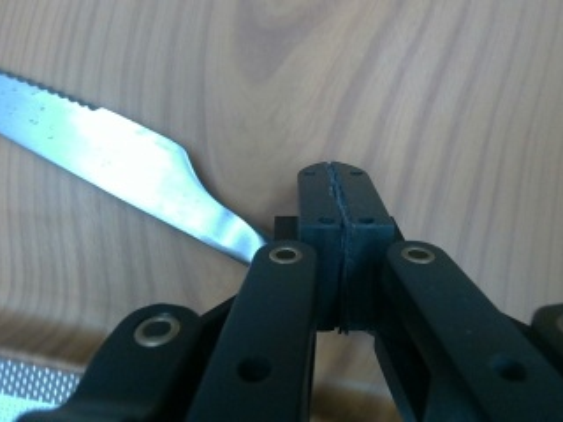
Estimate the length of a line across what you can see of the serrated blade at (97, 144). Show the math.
Physical size ≈ 2.1 cm
Opposite edges: (81, 177), (114, 113)
Size in the image = √((114 - 81)² + (177 - 113)²) = 72 px
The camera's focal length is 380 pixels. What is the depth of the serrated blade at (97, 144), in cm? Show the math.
Distance = focal length × physical size / size in the image = 380 × 2.1 / 72 = 11.1 cm
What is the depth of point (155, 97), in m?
0.111
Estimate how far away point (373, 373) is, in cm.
11.2
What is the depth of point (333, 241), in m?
0.080
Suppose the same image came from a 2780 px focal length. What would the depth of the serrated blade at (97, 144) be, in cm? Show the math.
Distance = focal length × physical size / size in the image = 2780 × 2.1 / 72 = 81.1 cm
